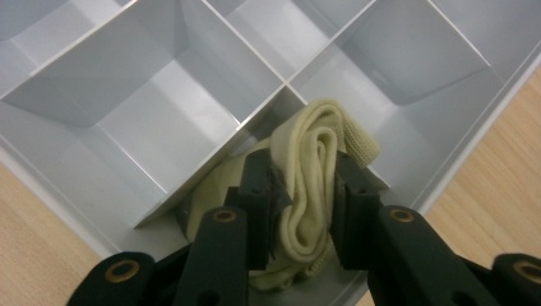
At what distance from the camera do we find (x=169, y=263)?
0.205 feet

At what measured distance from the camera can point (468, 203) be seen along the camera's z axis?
0.18 metres

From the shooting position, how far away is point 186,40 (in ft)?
0.50

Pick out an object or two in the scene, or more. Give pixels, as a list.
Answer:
- cream rolled cloth (319, 137)

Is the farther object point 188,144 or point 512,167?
point 512,167

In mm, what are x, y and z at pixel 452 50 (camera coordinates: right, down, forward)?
(89, -51, 134)

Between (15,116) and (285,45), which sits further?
(285,45)

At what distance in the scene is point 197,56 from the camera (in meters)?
0.16

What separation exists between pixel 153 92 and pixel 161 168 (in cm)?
4.3

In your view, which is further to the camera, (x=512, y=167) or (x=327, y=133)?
(x=512, y=167)

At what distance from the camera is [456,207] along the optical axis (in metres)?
0.18

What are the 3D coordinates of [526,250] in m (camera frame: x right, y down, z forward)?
(0.170, 0.064, 0.182)

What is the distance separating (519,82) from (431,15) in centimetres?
5.0

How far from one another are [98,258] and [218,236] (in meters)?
0.11

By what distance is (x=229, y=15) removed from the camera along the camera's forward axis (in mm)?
166

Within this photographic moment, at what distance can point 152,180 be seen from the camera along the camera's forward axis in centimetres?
14.7

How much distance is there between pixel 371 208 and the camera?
0.240 ft

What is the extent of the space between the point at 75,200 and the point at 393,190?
0.11m
